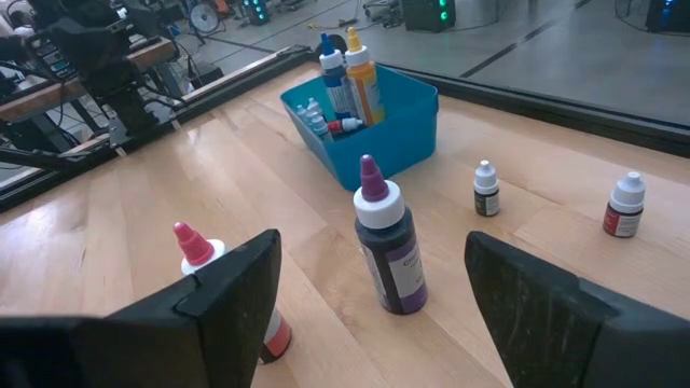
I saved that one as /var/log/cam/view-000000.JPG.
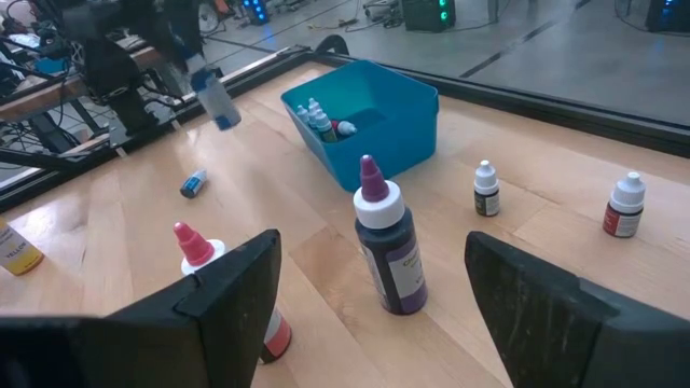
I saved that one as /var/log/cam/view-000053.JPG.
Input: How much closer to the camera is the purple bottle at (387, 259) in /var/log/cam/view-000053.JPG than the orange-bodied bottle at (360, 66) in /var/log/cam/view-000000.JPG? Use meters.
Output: 0.204
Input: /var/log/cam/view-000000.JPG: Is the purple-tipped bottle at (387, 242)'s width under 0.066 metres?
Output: yes
